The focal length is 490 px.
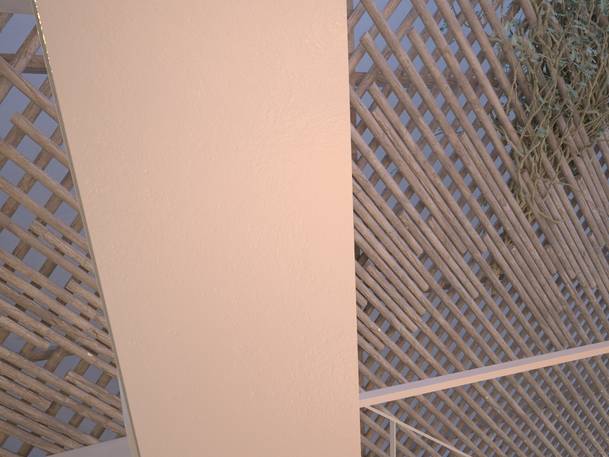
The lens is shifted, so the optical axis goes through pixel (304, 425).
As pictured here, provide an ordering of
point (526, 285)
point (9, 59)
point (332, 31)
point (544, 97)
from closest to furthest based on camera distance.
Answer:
point (332, 31) → point (9, 59) → point (544, 97) → point (526, 285)

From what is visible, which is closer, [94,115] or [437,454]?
[94,115]

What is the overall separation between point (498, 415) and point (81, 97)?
271 centimetres

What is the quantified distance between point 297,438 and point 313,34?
8.9 inches

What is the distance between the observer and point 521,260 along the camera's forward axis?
89.1 inches

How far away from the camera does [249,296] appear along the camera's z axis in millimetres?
287

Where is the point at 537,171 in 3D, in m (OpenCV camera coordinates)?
(1.03, -1.12, 2.16)

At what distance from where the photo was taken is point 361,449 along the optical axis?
7.40 feet

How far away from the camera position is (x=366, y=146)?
5.70ft

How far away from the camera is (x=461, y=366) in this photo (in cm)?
230

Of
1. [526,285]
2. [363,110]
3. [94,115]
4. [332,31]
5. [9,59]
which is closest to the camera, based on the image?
[94,115]

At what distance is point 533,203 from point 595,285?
685 mm

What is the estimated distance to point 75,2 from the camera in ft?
0.70

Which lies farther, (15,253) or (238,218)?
(15,253)

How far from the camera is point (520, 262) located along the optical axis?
227 centimetres

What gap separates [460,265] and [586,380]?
1.37m

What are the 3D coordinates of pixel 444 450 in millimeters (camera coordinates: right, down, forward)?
(723, 131, 2524)

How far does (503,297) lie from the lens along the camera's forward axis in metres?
2.30

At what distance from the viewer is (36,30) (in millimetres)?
1277

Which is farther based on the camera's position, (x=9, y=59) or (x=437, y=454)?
(x=437, y=454)

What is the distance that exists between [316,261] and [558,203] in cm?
246

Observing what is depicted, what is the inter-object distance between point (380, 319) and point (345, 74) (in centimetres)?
186

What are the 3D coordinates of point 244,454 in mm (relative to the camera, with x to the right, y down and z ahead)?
(-40, 19, 322)
